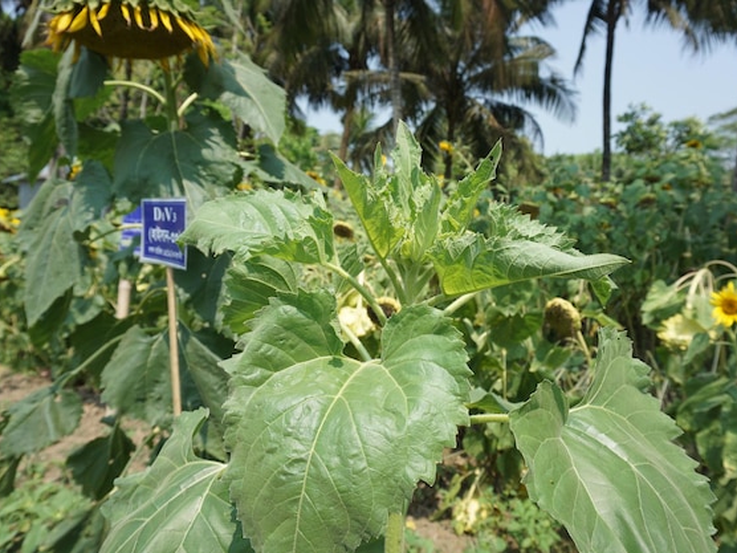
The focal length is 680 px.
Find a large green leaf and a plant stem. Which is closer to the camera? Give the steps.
Large green leaf: pixel (509, 263), depth ≈ 63.9 cm
Plant stem: pixel (358, 289), depth ≈ 75.0 cm
Depths: 63.9 < 75.0
Answer: large green leaf
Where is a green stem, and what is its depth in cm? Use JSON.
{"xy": [84, 364], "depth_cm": 125.4}
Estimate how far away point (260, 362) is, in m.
0.624
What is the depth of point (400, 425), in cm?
58.7
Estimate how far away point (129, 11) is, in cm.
104.2
